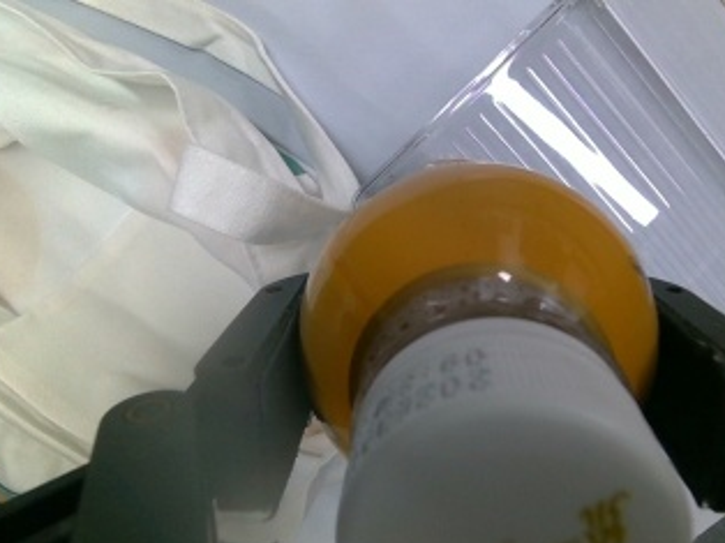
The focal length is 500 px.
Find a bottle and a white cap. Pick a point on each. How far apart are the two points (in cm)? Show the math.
Bottle: pixel (479, 317), depth ≈ 6.7 cm
White cap: pixel (509, 458), depth ≈ 5.1 cm
Gap in the image plane ≈ 1.3 cm
Depth gap = 6.7 - 5.1 = 1.6 cm
Total distance = sqrt(gap in the image plane^2 + depth gap^2) = sqrt(1.3^2 + 1.6^2) = 2.1 cm
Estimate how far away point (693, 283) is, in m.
0.288
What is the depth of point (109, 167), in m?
0.219
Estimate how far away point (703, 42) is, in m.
0.256
